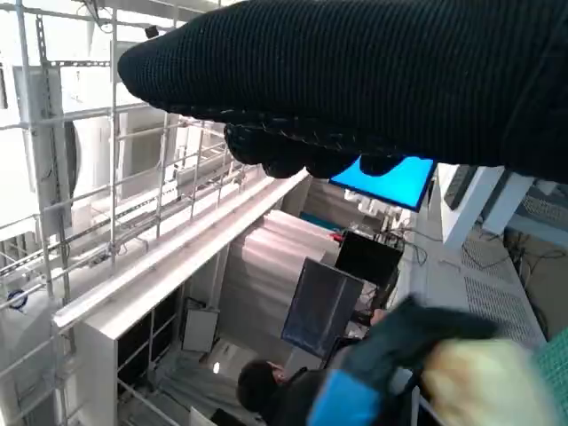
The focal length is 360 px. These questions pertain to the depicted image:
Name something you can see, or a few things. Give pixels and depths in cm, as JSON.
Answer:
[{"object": "glove", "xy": [373, 80], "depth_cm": 5.9}]

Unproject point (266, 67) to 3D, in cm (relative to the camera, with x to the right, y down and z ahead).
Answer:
(-0.3, -2.6, 6.4)

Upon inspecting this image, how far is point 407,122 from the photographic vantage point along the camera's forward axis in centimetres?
6.0

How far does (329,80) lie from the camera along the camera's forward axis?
0.201 ft

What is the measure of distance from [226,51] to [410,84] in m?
0.033

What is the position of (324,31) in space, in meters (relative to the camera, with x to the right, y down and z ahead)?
(0.007, -0.030, 0.060)

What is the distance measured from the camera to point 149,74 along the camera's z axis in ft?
0.243

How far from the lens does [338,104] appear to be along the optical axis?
0.062m

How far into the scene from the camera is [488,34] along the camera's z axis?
52 mm

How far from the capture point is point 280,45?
0.203 feet

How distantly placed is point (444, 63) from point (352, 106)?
0.015m

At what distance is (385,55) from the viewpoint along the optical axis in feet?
0.189

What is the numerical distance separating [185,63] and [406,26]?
41 mm

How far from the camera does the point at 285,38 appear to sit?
62 millimetres
